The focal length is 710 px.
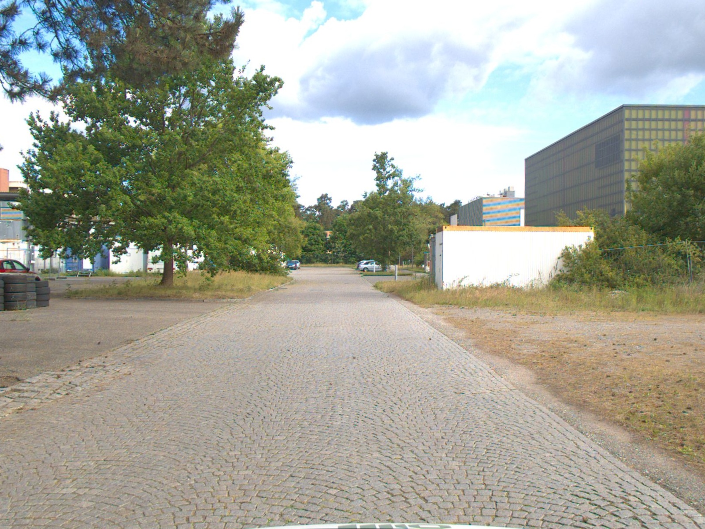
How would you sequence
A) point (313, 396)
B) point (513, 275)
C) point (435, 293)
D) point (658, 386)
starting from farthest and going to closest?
point (513, 275)
point (435, 293)
point (658, 386)
point (313, 396)

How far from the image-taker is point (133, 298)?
27.8 m

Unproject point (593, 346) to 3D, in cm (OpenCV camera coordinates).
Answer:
(430, 139, 1266)

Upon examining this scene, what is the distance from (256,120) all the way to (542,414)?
2349 centimetres

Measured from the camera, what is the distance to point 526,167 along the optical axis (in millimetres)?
65059

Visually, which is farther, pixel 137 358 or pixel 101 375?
pixel 137 358

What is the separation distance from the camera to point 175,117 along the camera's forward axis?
27619 mm

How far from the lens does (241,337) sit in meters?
14.4

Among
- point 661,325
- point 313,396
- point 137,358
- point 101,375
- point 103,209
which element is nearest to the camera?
point 313,396

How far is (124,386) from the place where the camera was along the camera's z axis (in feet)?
29.1

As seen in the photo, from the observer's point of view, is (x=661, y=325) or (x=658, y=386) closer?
(x=658, y=386)

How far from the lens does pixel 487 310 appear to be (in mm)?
21429

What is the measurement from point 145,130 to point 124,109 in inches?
42.1

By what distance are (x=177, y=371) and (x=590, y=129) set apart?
1729 inches

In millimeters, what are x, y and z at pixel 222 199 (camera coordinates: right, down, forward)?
(-4852, -2336, 26668)

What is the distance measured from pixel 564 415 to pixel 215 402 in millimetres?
3675

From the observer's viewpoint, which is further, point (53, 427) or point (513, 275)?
point (513, 275)

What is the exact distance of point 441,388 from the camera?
8.68 metres

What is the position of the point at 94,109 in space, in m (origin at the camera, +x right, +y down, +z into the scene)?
(-9.48, -5.44, 26.16)

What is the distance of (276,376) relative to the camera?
954 cm

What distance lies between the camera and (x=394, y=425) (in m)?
6.60

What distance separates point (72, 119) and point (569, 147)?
119 ft

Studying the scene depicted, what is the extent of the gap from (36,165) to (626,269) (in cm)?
2256
